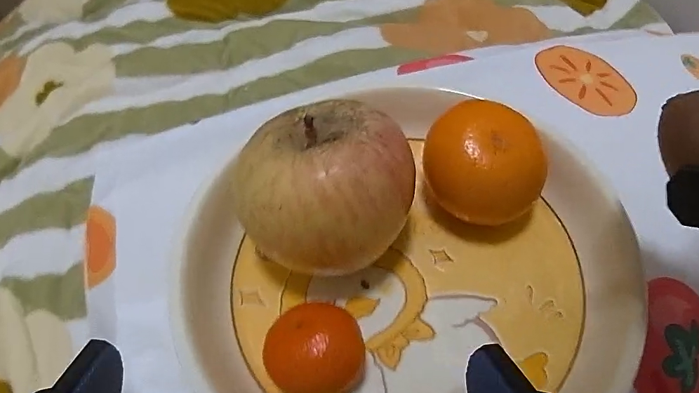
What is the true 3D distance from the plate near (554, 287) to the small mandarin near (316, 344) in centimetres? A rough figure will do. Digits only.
11
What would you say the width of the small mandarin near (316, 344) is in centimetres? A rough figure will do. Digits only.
4
